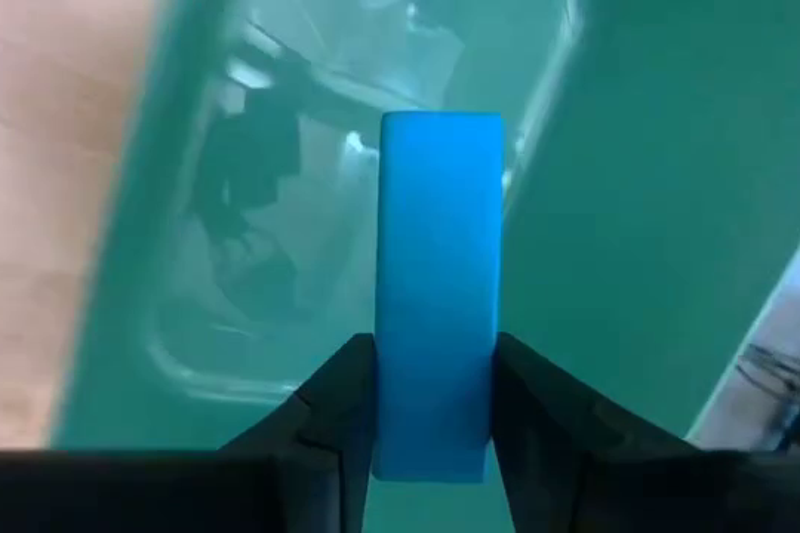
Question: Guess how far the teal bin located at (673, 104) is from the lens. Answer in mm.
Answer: 185

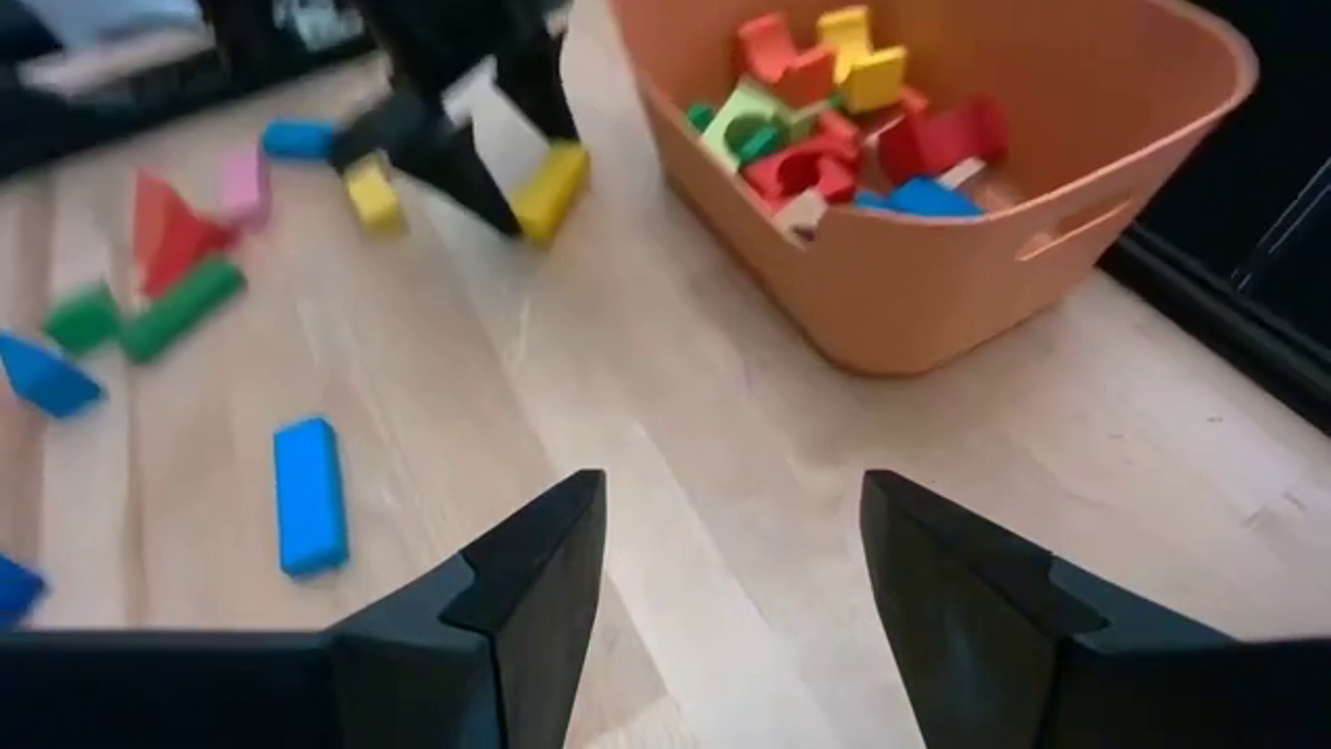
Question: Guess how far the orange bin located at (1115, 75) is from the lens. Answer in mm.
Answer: 307

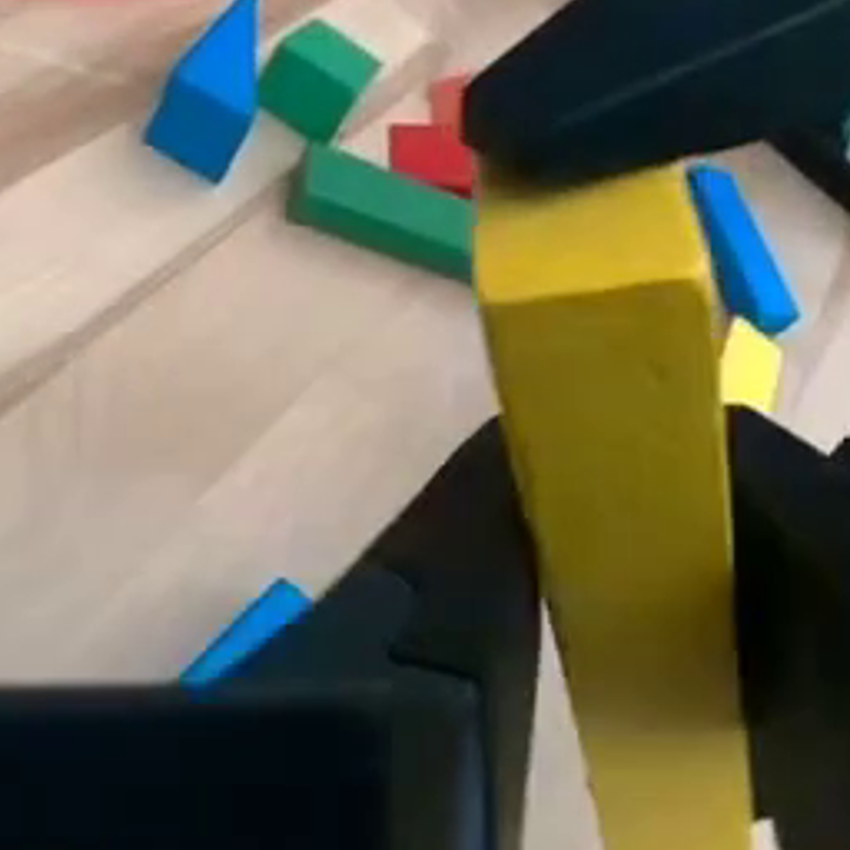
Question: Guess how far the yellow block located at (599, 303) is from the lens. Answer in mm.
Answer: 70

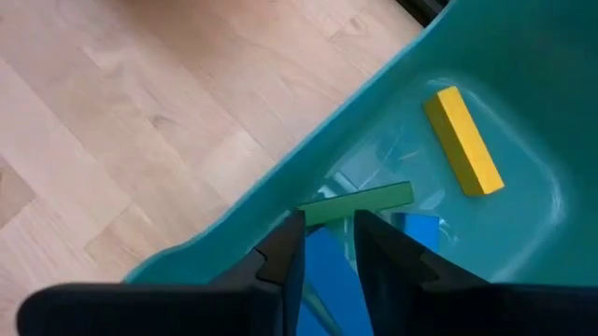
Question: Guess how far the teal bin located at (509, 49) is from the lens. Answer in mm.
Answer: 187

